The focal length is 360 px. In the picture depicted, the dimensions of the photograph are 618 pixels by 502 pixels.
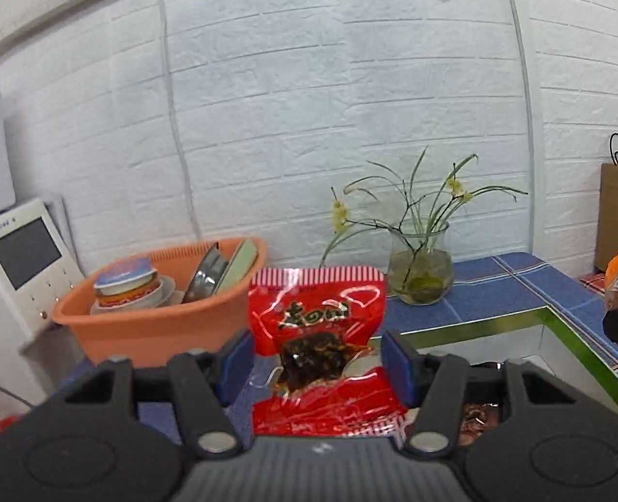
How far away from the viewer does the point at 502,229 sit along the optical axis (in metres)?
0.658

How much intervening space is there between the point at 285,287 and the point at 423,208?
515 millimetres

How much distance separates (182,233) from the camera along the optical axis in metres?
0.656

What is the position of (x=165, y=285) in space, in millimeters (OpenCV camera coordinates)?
(-235, 57, 559)

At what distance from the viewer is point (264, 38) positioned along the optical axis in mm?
544

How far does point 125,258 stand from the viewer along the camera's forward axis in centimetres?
65.0

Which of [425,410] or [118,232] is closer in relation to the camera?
[425,410]

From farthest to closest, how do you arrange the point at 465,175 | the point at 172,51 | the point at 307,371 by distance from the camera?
the point at 465,175 → the point at 172,51 → the point at 307,371

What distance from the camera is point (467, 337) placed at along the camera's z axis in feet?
1.177

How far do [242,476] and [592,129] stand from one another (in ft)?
2.890

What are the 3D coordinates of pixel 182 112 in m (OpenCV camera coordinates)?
(-0.227, -0.246, 0.583)

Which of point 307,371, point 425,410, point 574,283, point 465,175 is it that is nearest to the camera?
point 425,410

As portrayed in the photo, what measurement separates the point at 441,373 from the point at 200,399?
0.200 ft

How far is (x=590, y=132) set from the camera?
22.95 inches

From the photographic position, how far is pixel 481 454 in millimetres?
52

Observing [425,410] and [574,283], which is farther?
[574,283]

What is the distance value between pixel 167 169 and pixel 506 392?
650 millimetres

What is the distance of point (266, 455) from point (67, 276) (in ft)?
2.389

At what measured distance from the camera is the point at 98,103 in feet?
1.864

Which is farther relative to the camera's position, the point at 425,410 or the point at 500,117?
the point at 500,117

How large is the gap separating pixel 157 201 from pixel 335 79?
1.283 feet

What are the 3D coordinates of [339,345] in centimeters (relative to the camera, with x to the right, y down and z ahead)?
(1.2, 3.9, 14.5)

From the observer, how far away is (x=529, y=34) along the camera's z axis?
0.517 m
